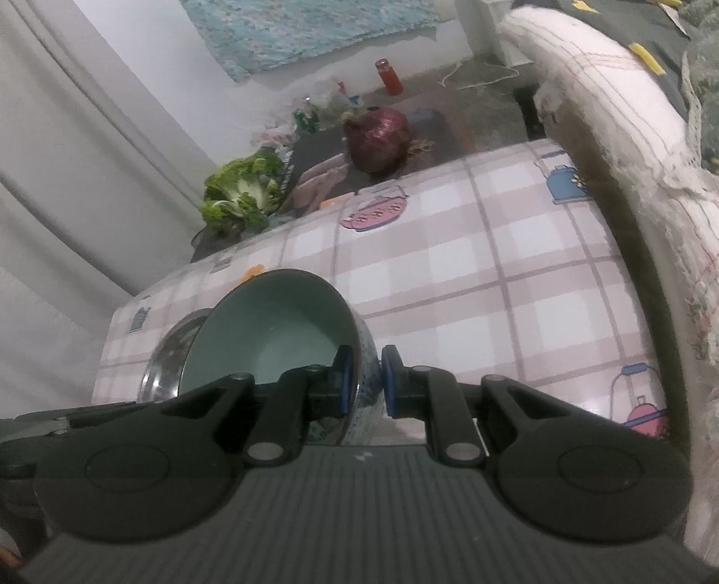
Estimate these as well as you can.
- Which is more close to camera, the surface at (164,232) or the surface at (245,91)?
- the surface at (164,232)
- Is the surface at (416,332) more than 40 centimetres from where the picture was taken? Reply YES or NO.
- NO
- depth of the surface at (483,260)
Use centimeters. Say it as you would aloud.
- twenty-five centimetres
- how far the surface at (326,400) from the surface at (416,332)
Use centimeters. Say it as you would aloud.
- sixteen centimetres
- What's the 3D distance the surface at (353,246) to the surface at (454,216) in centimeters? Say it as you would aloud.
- ten centimetres
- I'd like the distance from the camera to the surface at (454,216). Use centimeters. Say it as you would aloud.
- twenty-nine centimetres
